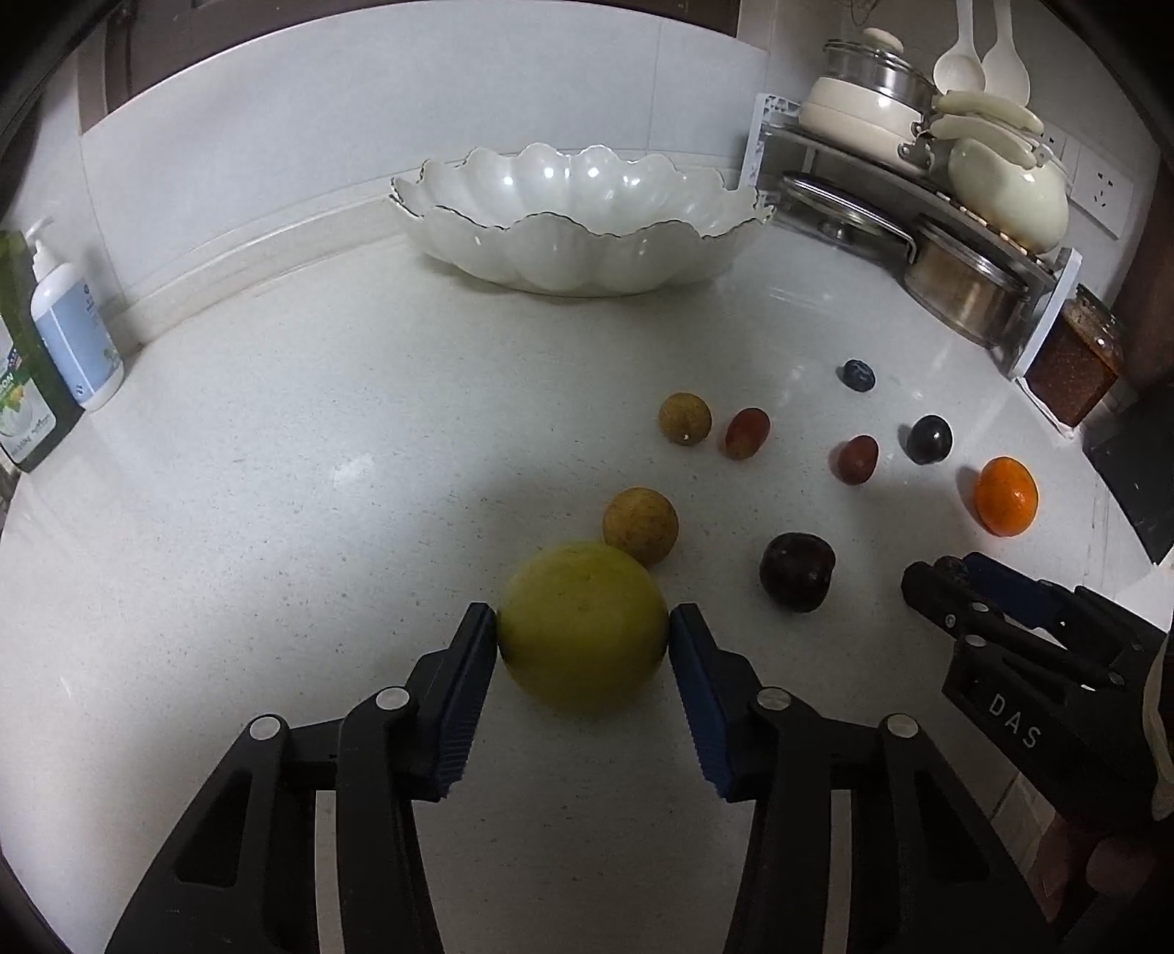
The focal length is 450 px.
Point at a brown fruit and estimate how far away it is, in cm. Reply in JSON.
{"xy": [642, 525], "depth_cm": 14.7}
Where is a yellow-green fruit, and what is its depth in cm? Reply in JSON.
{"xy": [580, 614], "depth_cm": 10.2}
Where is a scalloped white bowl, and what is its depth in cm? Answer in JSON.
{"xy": [633, 236], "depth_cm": 20.1}
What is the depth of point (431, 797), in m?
0.062
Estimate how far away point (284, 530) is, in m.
0.159
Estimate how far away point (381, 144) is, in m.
0.290
